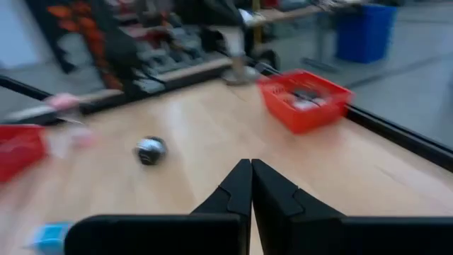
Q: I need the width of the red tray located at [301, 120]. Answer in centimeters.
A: around 13.0 cm
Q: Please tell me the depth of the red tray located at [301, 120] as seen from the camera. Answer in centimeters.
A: around 37.5 cm
